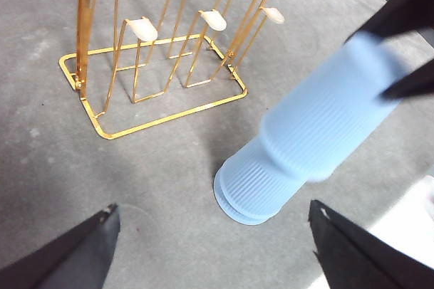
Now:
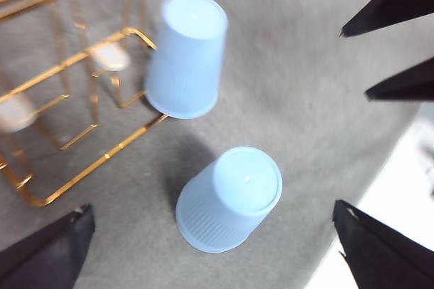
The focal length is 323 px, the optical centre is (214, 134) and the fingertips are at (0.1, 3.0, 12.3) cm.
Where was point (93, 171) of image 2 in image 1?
[153, 126]
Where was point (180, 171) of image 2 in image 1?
[223, 150]
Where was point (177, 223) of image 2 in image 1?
[214, 188]
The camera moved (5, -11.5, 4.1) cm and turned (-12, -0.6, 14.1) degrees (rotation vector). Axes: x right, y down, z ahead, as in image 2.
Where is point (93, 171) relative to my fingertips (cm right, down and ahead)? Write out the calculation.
In image 1: (153, 126)
Lens distortion: small
Corrected for the turn = (153, 126) rotated by (12, 0.6, -14.1) degrees = (147, 73)
Parallax in y = 73 − 171 = -98 px
Pixels from centre = 73 − 134 = -61 px
Depth = (focal length × move down − pixels from centre × move ahead) / parallax = (323 × (-11.5) − (-61) × 4.1) / (-98) = (-3714.5 − (-250.1)) / (-98) = -3464.4 / (-98) = 35.4 cm
Right of the camera = (x − centre x) × depth / focal length = (93 − 214) × 35.4 / 323 = -13.3 cm
Down from the camera = (y − centre y) × depth / focal length = (171 − 134) × 35.4 / 323 = 4.1 cm
From the fingertips = (right, down, depth) − fingertips = (-13.3, 4.1, 35.4) − (0.1, 3.0, 12.3) = (-13.4, 1.1, 23.1) cm
Would closing now pinch that exact spot? no
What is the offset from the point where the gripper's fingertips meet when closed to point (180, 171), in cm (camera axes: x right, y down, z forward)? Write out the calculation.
In image 1: (223, 150)
Lens distortion: small
Corrected for the turn = (223, 150) rotated by (12, 0.6, -14.1) degrees = (222, 79)
Parallax in y = 79 − 171 = -92 px
Pixels from centre = 79 − 134 = -55 px
Depth = (focal length × move down − pixels from centre × move ahead) / parallax = (323 × (-11.5) − (-55) × 4.1) / (-92) = (-3714.5 − (-225.5)) / (-92) = -3489 / (-92) = 37.9 cm
Right of the camera = (x − centre x) × depth / focal length = (180 − 214) × 37.9 / 323 = -4.0 cm
Down from the camera = (y − centre y) × depth / focal length = (171 − 134) × 37.9 / 323 = 4.3 cm
From the fingertips = (right, down, depth) − fingertips = (-4.0, 4.3, 37.9) − (0.1, 3.0, 12.3) = (-4.1, 1.3, 25.6) cm
Would closing now pinch that exact spot? no
